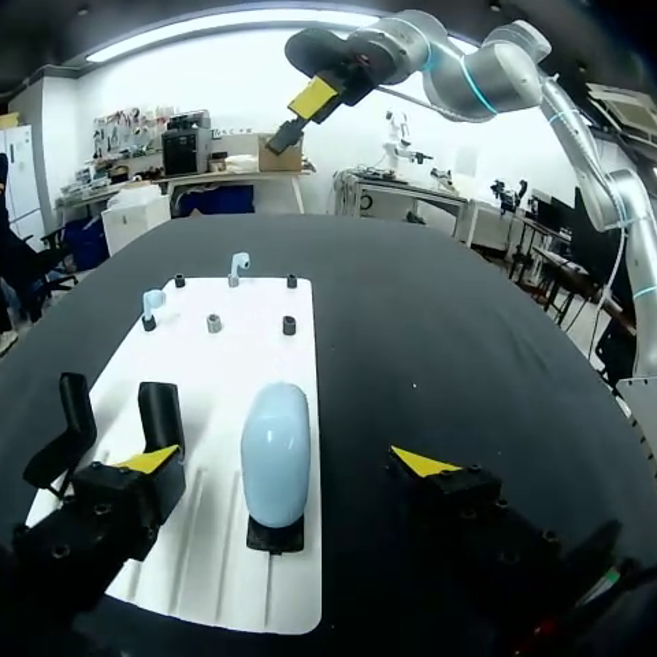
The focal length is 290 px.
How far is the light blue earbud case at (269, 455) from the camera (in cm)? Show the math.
Real size ≈ 2.3 cm
Opposite edges: (241, 455), (310, 455)
Size in pixels = 310 − 241 = 69 px
Distance from the camera = focal length × real size ÷ size in pixels = 290 × 2.3 ÷ 69 = 9.7 cm
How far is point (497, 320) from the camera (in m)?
0.27
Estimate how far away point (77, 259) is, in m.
2.28
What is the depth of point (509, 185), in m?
1.98
